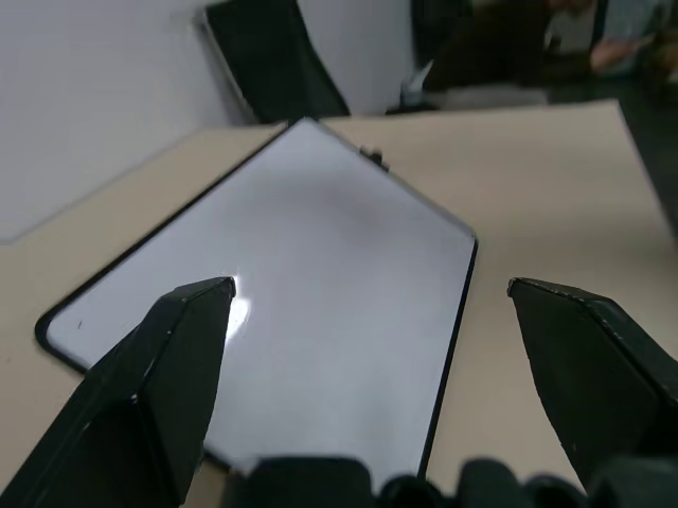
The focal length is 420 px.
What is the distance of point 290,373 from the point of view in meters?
0.227

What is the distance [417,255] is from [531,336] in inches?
9.42

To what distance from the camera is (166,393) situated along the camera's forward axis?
0.066 m

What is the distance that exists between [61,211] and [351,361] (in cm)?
62.5

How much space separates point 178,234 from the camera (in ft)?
0.807

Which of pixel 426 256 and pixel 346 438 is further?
pixel 426 256

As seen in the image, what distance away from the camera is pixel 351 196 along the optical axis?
13.45 inches

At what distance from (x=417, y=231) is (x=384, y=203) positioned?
37 millimetres

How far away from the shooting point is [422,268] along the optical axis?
1.068 feet

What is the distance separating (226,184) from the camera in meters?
0.286

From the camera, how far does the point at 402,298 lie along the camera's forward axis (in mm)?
296

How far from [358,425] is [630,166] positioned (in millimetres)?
406

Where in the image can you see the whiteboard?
(317, 265)

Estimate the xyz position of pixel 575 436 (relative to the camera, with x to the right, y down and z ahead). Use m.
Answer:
(0.044, 0.033, 0.077)

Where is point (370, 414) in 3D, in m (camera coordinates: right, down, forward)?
(0.017, 0.087, 0.232)

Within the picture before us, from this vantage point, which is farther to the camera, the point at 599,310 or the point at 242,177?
the point at 242,177

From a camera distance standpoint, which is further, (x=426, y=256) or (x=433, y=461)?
(x=426, y=256)

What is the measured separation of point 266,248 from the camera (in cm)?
27.0
